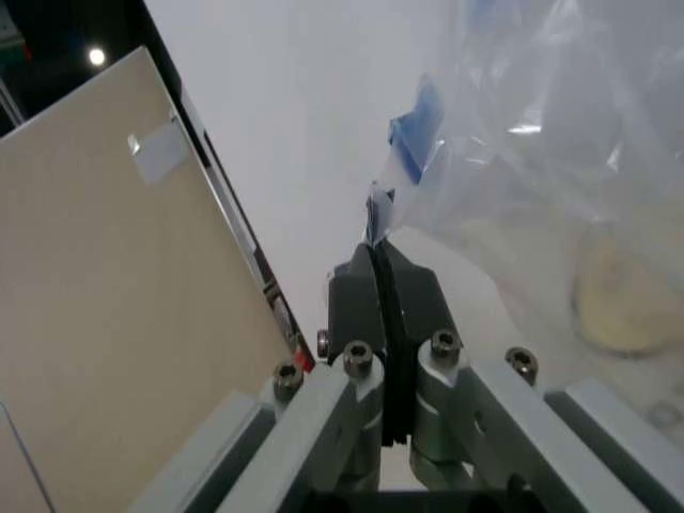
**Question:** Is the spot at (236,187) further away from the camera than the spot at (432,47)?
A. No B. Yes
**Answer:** B

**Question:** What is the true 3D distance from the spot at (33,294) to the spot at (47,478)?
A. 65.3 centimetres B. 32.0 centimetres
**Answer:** A

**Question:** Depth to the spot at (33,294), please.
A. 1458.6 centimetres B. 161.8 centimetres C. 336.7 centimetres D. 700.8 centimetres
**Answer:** B

